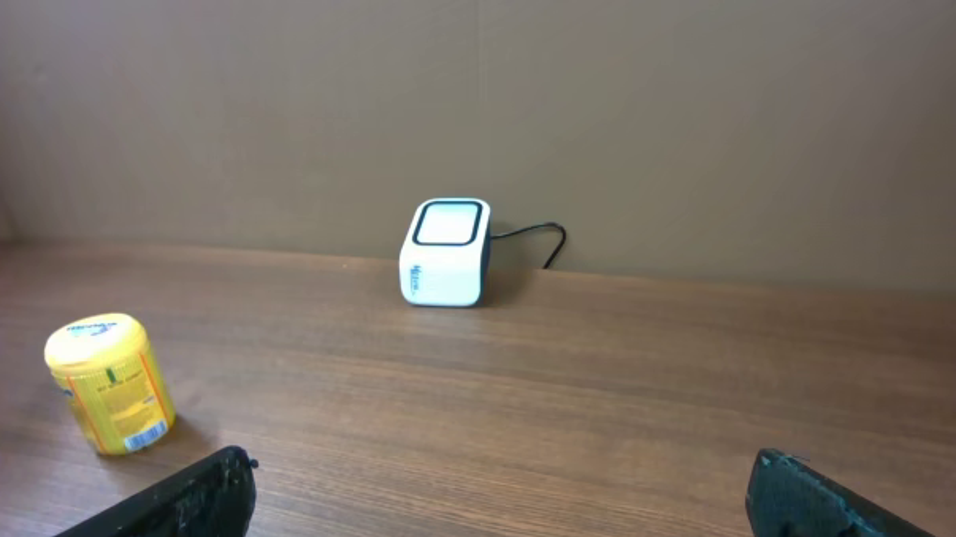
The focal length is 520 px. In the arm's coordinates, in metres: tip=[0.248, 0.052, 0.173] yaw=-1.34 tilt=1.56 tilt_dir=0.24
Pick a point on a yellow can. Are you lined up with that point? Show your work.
Yellow can: at (99, 350)
Spot straight below the gripper: below the image
Error right in the image: about -0.272 m
Error up in the image: about 0.211 m
Image right, in the arm's axes = (cos(yaw), sin(yaw)) = (cos(-1.34), sin(-1.34)) = (0.229, -0.973)
Image up, in the arm's axes = (-sin(yaw), cos(yaw)) = (0.973, 0.229)
Move = error right * image right + error up * image up = -0.272 * (0.229, -0.973) + 0.211 * (0.973, 0.229) = (0.143, 0.313) m
Target = tip + move = (0.248, 0.052) + (0.143, 0.313) = (0.391, 0.365) m
Length of the move = sqrt(0.143^2 + 0.313^2) = 0.344 m
Lined up (within 0.02 m)? 0.344 >= 0.02, so no
